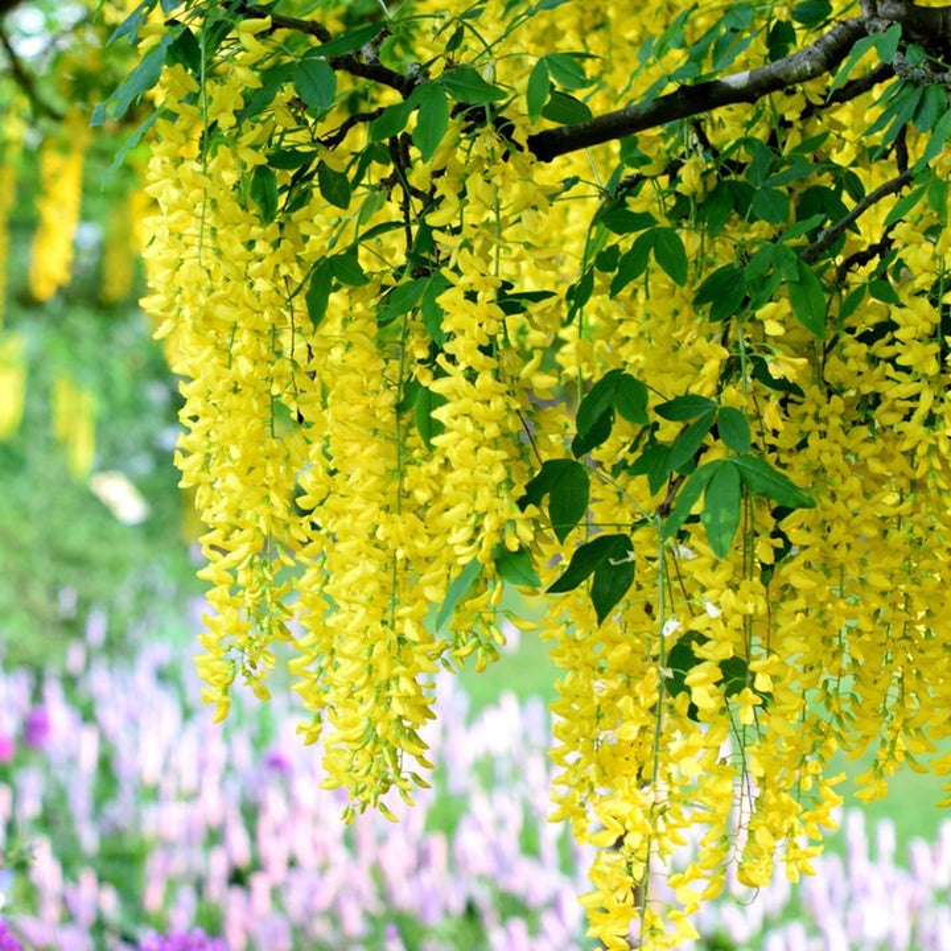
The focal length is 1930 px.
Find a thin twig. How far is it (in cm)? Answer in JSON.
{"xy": [855, 215], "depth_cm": 107.4}
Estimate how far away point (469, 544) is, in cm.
99.4
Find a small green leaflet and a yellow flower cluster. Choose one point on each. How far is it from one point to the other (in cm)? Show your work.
Small green leaflet: pixel (723, 509), depth ≈ 94.7 cm
Yellow flower cluster: pixel (58, 208), depth ≈ 300.5 cm
Offset in the image plane ≈ 88.5 cm
Depth offset = 300.5 - 94.7 = 205.8 cm
Straight-line distance = √(offset in the image plane² + depth offset²) = √(88.5² + 205.8²) = 224.0 cm
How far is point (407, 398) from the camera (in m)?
1.07
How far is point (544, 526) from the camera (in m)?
1.04
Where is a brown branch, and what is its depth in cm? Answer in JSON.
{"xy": [703, 94], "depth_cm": 109.0}
